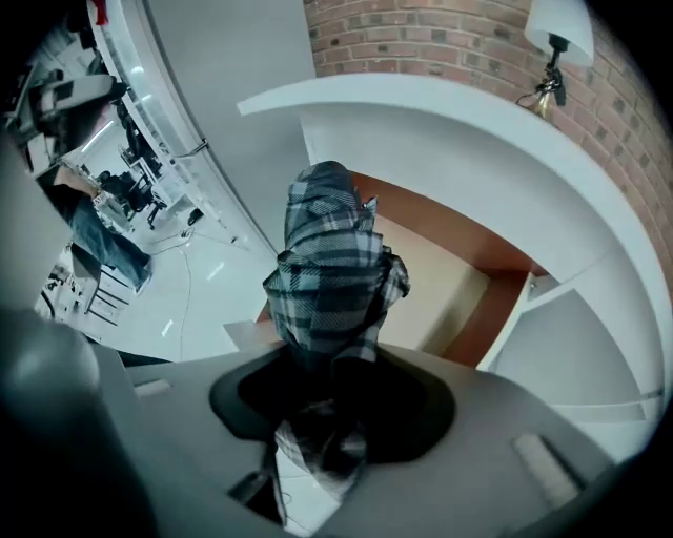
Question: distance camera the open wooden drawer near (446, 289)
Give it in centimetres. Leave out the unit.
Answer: 22.6

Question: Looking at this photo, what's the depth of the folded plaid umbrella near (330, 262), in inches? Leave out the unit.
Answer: 3.0

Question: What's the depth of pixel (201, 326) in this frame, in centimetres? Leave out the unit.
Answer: 91.3

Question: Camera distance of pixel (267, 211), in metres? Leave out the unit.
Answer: 0.595

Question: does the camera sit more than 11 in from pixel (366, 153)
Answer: no

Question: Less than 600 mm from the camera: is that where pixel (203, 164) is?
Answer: yes

